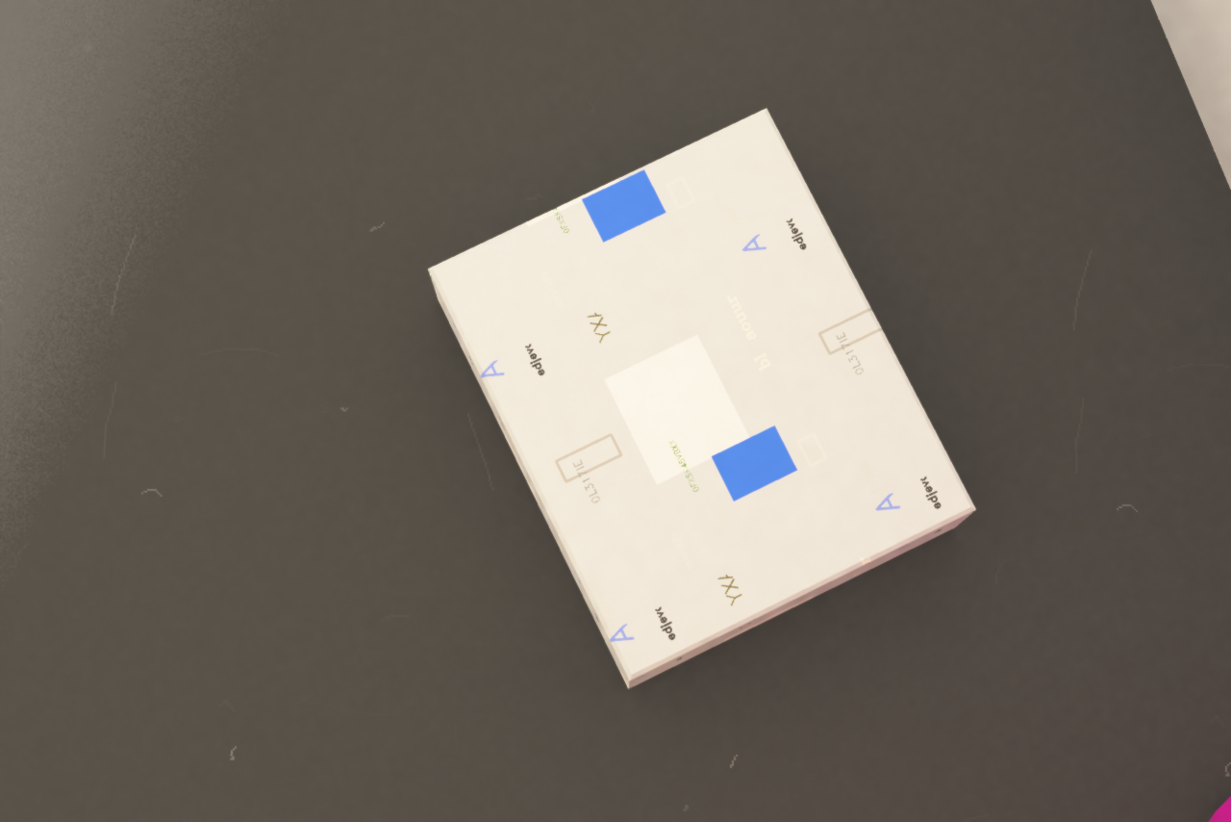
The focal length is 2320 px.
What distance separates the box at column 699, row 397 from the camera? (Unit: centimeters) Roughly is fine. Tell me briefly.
It's about 43 centimetres away.
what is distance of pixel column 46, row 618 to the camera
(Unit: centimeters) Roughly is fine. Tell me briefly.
Looks like 45 centimetres.
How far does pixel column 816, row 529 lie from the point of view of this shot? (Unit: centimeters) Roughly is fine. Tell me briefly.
Maybe 43 centimetres.
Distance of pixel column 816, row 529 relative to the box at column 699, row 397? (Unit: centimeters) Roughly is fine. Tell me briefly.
About 3 centimetres apart.
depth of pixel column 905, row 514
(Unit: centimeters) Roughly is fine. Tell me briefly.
I'd estimate 43 centimetres.
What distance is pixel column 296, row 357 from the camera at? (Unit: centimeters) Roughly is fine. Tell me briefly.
Depth: 46 centimetres.
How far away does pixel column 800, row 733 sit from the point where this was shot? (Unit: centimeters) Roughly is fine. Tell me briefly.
Depth: 45 centimetres.
